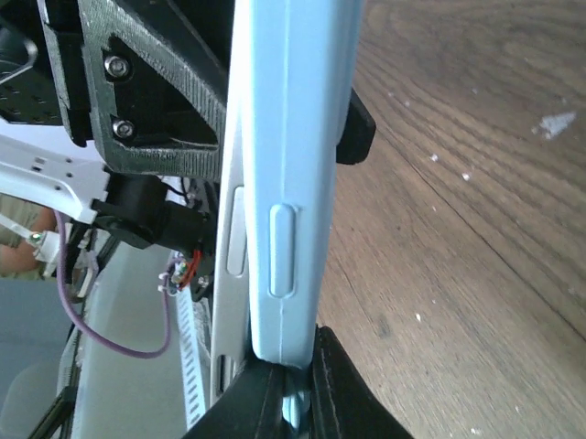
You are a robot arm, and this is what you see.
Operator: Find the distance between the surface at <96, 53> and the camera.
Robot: 11.0 centimetres.
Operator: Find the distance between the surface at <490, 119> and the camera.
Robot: 25.0 centimetres.
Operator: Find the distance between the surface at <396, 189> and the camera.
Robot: 28.9 centimetres.
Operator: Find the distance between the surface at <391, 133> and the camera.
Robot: 31.6 centimetres.
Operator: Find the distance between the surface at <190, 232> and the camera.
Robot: 47.8 centimetres.
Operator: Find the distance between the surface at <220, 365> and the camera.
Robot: 7.9 centimetres.
